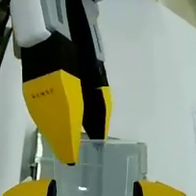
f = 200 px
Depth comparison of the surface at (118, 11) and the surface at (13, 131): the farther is the surface at (118, 11).
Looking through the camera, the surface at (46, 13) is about 9.5 cm away.
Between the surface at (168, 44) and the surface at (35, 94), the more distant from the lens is the surface at (168, 44).
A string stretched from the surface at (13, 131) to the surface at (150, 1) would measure 72.4 cm.
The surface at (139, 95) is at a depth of 50.6 cm.
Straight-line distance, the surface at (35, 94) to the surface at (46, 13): 4.1 cm.
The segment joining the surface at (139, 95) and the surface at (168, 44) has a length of 29.9 cm.
